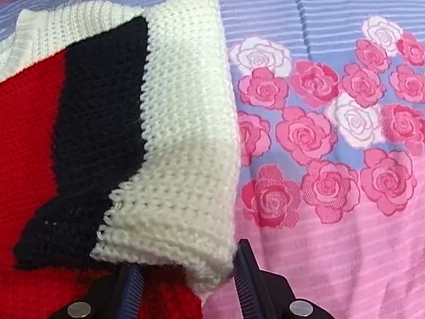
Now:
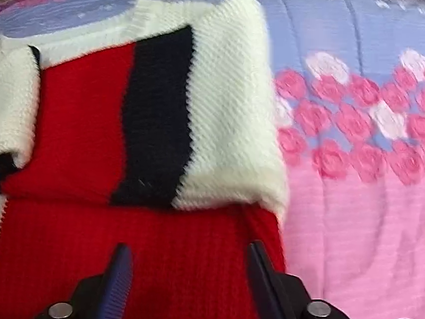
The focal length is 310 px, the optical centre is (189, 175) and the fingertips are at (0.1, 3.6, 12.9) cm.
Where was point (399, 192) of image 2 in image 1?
[378, 230]
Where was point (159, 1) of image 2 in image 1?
[44, 13]
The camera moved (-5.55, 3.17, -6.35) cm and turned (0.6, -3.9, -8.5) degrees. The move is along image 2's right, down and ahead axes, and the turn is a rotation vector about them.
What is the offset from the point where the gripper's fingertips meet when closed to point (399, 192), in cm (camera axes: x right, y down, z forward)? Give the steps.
Same point in image 1: (378, 230)
Lens distortion: too large to triangulate
Depth by eye ≈ 19.4 cm
Right of the camera ≈ 15.8 cm
Down from the camera ≈ 1.3 cm
Offset = (right, down, depth) − fingertips = (15.8, 1.3, 19.4) − (0.1, 3.6, 12.9) = (15.7, -2.3, 6.5) cm
Between the fingers? no
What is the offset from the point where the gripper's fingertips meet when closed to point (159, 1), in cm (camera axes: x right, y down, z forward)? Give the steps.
Same point in image 1: (44, 13)
Lens distortion: too large to triangulate
Depth by eye ≈ 28.2 cm
Right of the camera ≈ -3.1 cm
Down from the camera ≈ -17.8 cm
Offset = (right, down, depth) − fingertips = (-3.1, -17.8, 28.2) − (0.1, 3.6, 12.9) = (-3.2, -21.4, 15.3) cm
Between the fingers? no
